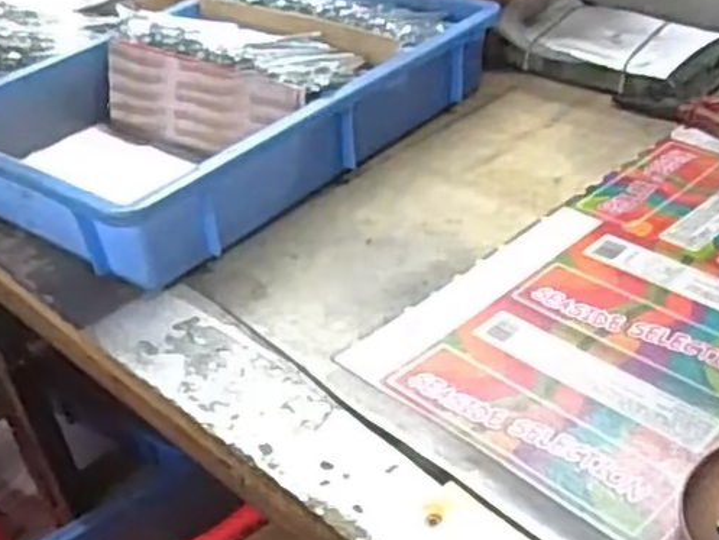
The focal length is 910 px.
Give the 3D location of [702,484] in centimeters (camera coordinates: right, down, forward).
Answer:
(16.9, 10.6, 44.5)

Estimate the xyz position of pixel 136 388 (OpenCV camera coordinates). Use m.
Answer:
(-0.139, 0.074, 0.571)

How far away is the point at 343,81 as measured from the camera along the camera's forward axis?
716 millimetres

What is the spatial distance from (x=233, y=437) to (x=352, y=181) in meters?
0.294

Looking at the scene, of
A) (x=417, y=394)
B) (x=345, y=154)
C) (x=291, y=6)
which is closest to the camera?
(x=417, y=394)

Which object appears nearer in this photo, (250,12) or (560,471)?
(560,471)

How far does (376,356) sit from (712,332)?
0.203 metres

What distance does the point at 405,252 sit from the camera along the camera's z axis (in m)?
0.653

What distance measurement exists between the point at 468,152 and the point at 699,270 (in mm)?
235

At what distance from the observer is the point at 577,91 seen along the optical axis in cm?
84.3

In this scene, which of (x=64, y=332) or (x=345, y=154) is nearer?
(x=64, y=332)

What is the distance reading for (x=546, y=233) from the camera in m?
0.656

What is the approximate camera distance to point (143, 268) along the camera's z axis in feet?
2.022

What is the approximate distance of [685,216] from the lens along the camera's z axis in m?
0.659

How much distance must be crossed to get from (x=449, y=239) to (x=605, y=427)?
211 millimetres

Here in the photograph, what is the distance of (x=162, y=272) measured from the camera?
62.5 cm

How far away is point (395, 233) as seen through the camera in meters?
0.673

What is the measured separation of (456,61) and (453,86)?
23 mm

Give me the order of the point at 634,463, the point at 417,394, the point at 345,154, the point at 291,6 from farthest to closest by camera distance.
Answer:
1. the point at 291,6
2. the point at 345,154
3. the point at 417,394
4. the point at 634,463

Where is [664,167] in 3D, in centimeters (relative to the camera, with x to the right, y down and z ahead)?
(24.1, -8.1, 72.3)

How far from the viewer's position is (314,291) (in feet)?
2.046

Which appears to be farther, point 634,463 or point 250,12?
point 250,12

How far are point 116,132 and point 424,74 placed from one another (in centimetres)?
28.8
